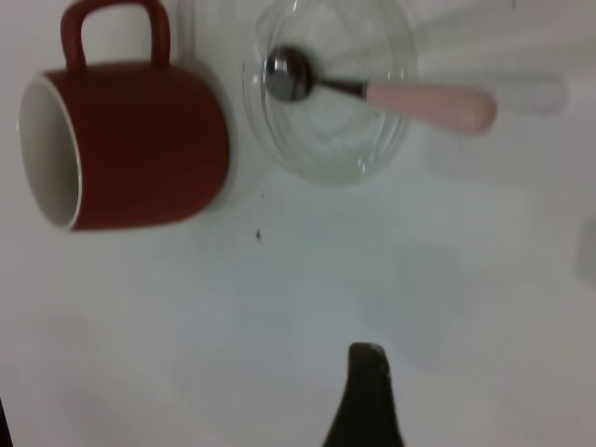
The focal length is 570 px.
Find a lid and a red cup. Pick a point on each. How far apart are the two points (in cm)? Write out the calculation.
Lid: pixel (326, 154), depth ≈ 26.8 cm
Red cup: pixel (141, 144), depth ≈ 27.6 cm
Difference across the image ≈ 9.0 cm
Depth difference = 27.6 - 26.8 = 0.8 cm
Distance = sqrt(difference across the image^2 + depth difference^2) = sqrt(9.0^2 + 0.8^2) = 9.0 cm
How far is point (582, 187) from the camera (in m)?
0.189
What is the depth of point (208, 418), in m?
0.398
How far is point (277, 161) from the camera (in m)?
0.294
